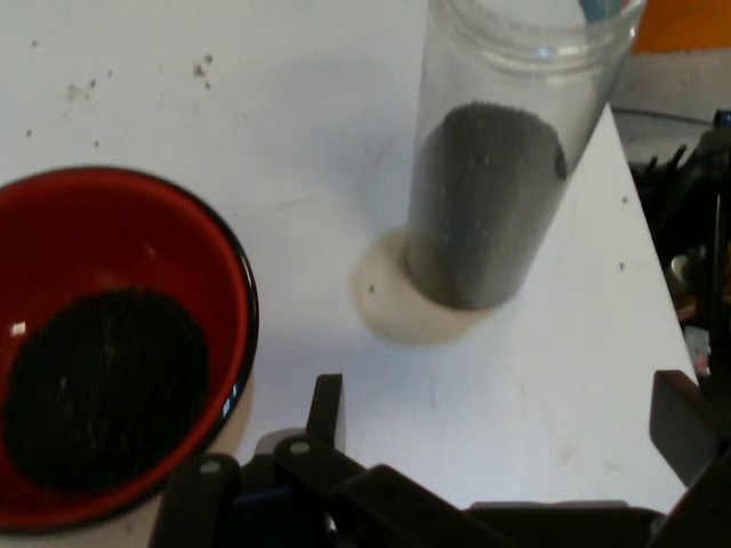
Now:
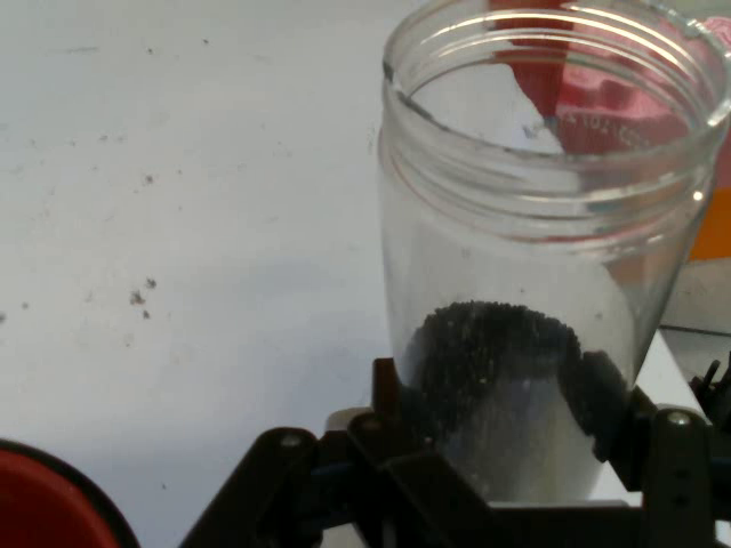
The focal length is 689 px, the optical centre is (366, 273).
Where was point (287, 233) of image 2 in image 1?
[320, 20]
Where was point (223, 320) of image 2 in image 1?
[271, 95]
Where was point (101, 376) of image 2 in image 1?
[180, 134]
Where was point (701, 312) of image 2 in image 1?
[688, 103]
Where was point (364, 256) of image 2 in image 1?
[386, 44]
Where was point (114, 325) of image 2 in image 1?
[185, 94]
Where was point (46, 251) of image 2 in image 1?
[118, 26]
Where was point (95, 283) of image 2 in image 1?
[163, 57]
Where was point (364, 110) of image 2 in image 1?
out of view
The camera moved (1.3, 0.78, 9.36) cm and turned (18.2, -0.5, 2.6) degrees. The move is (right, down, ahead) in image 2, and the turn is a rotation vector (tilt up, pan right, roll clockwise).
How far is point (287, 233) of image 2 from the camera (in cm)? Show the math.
In image 1: (320, 20)
Lens distortion: small
With the camera's turn undone = (320, 20) rotated by (-18.2, 0.5, -2.6) degrees = (323, 251)
Shift in x = 323 - 287 = 36 px
Pixels from centre = 323 - 366 = -43 px
Depth = (focal length * move right - pixels from centre * move ahead) / shift = (689 * 1.3 - (-43) * 9.36) / 36 = (895.7 - (-402.48)) / 36 = 1298.18 / 36 = 36.1 cm
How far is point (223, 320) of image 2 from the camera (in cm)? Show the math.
In image 1: (271, 95)
Lens distortion: small
With the camera's turn undone = (271, 95) rotated by (-18.2, 0.5, -2.6) degrees = (277, 322)
Shift in x = 277 - 223 = 54 px
Pixels from centre = 277 - 366 = -89 px
Depth = (focal length * move right - pixels from centre * move ahead) / shift = (689 * 1.3 - (-89) * 9.36) / 54 = (895.7 - (-833.04)) / 54 = 1728.74 / 54 = 32.0 cm
